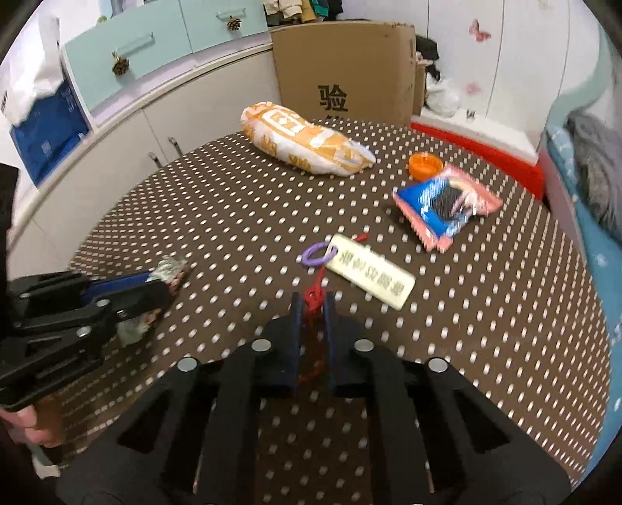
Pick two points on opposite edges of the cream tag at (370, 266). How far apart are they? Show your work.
Physical span ≈ 2.1 cm
Opposite edges: (358, 286), (378, 254)
Span in pixels = sqrt((378 - 358)^2 + (286 - 254)^2) = 38 px
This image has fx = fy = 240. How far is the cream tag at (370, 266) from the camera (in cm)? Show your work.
Distance from the camera = focal length * physical span / span in pixels = 240 * 2.1 / 38 = 13.3 cm
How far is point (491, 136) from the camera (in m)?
0.806
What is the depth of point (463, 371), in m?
0.093
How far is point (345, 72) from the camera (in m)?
0.612
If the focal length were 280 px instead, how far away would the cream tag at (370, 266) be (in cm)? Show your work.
Distance from the camera = focal length * physical span / span in pixels = 280 * 2.1 / 38 = 15.5 cm
